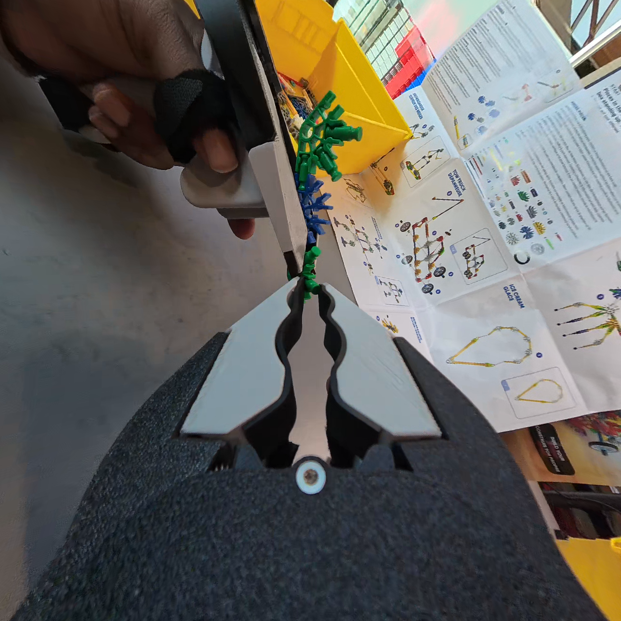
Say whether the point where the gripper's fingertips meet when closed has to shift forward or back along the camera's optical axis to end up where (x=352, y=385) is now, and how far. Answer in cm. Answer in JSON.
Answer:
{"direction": "back", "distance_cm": 7.6}

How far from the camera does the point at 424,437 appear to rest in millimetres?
64

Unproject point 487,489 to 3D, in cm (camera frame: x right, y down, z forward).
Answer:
(3.7, 3.7, 5.4)

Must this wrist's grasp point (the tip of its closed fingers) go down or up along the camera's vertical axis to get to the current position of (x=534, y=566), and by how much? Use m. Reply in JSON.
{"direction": "down", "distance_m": 0.057}

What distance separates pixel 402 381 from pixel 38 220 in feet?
0.638

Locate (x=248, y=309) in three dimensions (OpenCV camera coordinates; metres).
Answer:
(-0.049, -0.001, 0.206)

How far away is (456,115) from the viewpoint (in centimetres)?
38.9

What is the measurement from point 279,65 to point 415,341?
0.469 meters

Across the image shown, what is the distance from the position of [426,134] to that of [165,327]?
0.477 meters

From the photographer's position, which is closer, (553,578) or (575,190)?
(553,578)

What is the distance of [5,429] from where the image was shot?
10.4 cm

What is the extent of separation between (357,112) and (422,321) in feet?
1.232

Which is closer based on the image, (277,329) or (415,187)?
(277,329)

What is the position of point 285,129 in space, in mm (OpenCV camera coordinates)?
(-16, -113, 163)

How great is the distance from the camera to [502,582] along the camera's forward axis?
0.040 m

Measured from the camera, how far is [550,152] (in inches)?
13.04

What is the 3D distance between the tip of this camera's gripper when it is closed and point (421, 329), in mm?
305

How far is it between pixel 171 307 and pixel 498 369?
1.293 feet

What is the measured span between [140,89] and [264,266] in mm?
134

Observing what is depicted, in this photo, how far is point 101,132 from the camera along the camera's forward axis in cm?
14.0

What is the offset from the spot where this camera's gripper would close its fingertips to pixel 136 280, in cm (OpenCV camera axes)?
(-10.6, -0.4, 0.6)

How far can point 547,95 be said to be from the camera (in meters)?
0.335

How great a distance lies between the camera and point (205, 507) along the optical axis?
4.7 centimetres

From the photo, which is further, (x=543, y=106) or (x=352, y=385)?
(x=543, y=106)

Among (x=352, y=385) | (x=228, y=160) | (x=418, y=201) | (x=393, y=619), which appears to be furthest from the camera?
(x=418, y=201)

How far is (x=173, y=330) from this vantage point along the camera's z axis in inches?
6.37

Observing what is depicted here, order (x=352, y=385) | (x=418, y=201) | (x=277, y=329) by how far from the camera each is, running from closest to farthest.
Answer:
1. (x=352, y=385)
2. (x=277, y=329)
3. (x=418, y=201)
